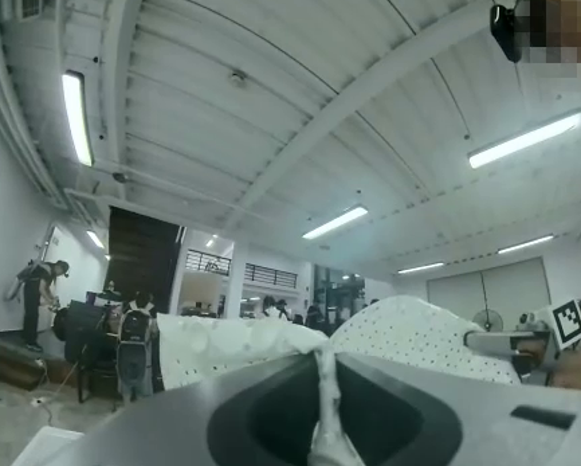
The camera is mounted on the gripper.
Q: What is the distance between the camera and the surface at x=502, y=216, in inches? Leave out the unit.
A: 92.4
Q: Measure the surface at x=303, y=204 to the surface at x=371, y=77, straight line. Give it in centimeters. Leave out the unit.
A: 197.6
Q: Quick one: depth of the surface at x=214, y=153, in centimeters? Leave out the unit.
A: 219.1
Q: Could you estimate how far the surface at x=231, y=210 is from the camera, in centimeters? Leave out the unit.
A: 327.6
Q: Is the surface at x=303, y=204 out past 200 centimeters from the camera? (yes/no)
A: Yes.
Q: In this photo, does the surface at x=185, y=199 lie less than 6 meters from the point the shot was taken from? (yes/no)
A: Yes.
